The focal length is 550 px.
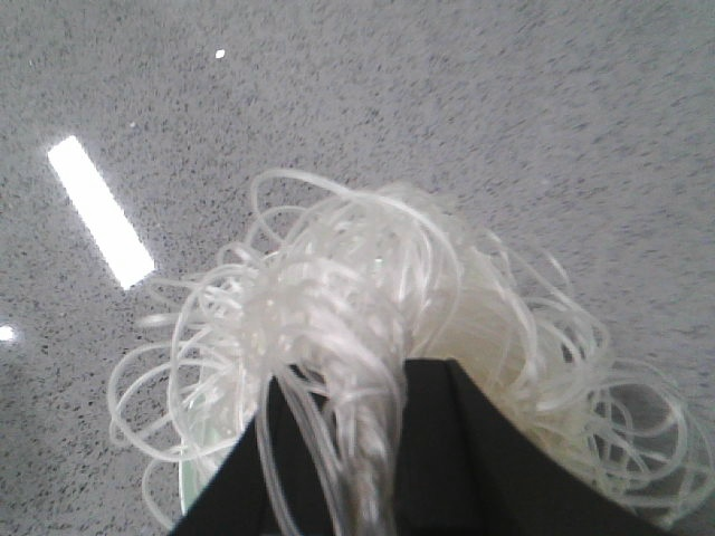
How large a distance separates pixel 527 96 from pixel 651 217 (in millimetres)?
110

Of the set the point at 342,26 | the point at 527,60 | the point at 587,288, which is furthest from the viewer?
the point at 342,26

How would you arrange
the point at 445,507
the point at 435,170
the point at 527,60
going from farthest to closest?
1. the point at 527,60
2. the point at 435,170
3. the point at 445,507

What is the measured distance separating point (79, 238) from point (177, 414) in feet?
0.60

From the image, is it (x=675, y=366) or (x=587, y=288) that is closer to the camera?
(x=675, y=366)

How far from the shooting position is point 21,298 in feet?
1.16

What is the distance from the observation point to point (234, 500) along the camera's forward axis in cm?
7.3

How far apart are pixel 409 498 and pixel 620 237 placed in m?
0.27

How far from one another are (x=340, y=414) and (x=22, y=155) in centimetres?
41.2

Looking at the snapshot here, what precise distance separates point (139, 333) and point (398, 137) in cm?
20.1

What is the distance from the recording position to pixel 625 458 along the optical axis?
0.812ft

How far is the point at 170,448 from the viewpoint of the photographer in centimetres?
29.1

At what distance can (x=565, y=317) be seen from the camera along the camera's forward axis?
0.28 metres

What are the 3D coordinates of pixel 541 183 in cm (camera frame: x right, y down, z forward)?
(11.0, -4.2, 32.4)

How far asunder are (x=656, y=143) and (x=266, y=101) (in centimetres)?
25.4

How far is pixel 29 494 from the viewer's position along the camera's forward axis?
0.29 meters

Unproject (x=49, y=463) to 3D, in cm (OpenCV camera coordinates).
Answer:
(-16.4, 11.3, 29.9)

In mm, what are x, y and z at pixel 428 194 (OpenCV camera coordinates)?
(45, -36, 331)

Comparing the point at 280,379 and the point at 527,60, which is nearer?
the point at 280,379

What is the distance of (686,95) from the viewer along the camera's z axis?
336mm

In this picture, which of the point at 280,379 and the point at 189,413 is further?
the point at 189,413

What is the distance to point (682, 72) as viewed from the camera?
1.129 feet

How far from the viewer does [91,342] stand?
0.33 m
